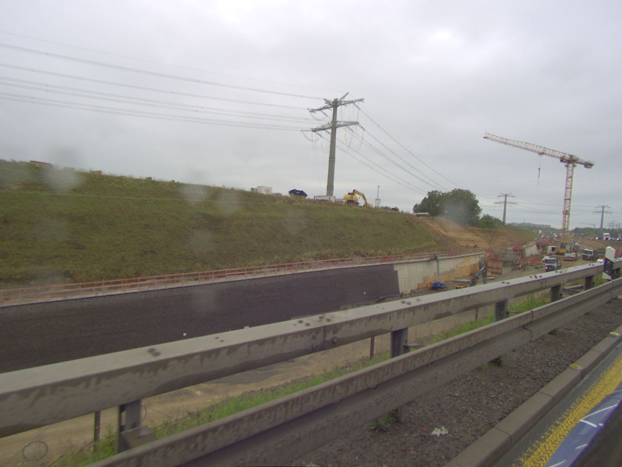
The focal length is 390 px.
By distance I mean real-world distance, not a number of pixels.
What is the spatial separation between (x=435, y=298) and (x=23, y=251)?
58.0 m

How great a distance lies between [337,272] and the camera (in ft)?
193

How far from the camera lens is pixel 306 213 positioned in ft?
239

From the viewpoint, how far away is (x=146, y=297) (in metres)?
38.7

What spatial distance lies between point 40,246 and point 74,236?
3815 mm

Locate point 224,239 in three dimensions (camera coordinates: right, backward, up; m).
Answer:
(-12.16, -53.83, -0.84)

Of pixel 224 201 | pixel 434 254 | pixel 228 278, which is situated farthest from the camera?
pixel 434 254

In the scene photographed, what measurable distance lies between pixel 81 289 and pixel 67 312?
3647 millimetres

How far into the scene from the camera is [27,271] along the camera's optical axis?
35.3m

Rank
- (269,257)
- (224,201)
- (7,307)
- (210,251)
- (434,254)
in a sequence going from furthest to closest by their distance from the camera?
(434,254)
(224,201)
(269,257)
(210,251)
(7,307)

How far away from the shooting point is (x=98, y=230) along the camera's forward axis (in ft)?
146

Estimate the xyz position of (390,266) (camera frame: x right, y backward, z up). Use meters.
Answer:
(13.90, -68.86, -5.59)

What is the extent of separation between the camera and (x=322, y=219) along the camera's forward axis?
241 feet

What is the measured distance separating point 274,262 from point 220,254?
25.6 feet

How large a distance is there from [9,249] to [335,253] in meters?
44.1

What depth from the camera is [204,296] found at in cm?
4308

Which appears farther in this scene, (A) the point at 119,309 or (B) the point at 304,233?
(B) the point at 304,233

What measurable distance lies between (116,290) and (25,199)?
18465 millimetres

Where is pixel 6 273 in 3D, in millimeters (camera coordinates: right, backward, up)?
(-28448, -34161, -3614)

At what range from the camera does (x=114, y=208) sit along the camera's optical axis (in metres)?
49.0

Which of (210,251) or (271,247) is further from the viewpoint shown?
(271,247)

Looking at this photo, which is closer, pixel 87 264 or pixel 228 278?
pixel 87 264

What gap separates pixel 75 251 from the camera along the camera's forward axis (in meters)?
40.2
